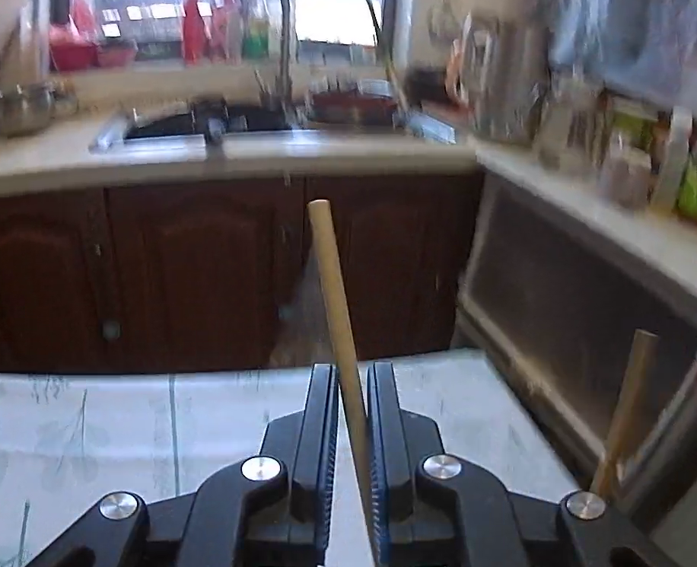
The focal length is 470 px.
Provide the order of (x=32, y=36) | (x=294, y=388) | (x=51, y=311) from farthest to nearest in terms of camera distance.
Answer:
(x=32, y=36), (x=51, y=311), (x=294, y=388)

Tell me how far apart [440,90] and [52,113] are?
100.7 centimetres

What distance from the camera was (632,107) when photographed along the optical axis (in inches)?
30.61

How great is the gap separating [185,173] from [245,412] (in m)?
0.486

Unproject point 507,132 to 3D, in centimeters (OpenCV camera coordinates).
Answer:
(34.8, -32.7, 94.1)

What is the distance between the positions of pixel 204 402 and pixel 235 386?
36mm

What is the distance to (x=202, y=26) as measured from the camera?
1.118m

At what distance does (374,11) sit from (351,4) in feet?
0.469

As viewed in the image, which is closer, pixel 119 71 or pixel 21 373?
pixel 21 373

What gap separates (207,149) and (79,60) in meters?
0.651

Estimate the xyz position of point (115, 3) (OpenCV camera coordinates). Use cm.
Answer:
(-70.6, -81.8, 108.5)

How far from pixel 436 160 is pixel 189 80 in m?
0.729

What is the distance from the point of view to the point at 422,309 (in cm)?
105.8

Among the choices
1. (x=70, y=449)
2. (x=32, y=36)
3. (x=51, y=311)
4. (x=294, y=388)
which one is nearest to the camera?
(x=70, y=449)

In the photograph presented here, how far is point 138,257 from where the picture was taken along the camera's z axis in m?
0.795

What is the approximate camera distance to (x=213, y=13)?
43.72 inches

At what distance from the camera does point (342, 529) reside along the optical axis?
317mm

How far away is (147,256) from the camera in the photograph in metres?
0.800

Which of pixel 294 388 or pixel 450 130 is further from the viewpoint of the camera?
pixel 450 130

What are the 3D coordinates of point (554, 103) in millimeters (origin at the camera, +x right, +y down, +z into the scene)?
(405, -348, 808)

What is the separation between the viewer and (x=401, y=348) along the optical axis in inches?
43.10

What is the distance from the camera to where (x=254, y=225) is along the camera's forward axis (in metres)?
0.841

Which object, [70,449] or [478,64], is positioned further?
[478,64]
